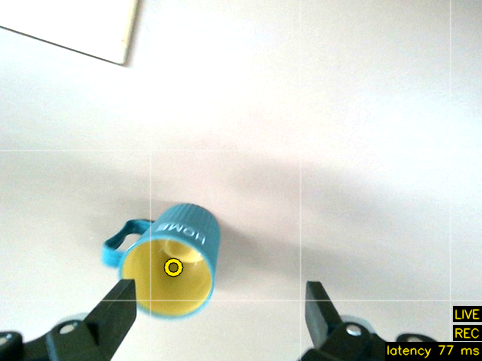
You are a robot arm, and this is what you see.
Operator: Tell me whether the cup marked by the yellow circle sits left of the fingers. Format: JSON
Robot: {"value": true}
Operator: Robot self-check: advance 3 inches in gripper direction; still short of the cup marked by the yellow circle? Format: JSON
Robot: {"value": true}
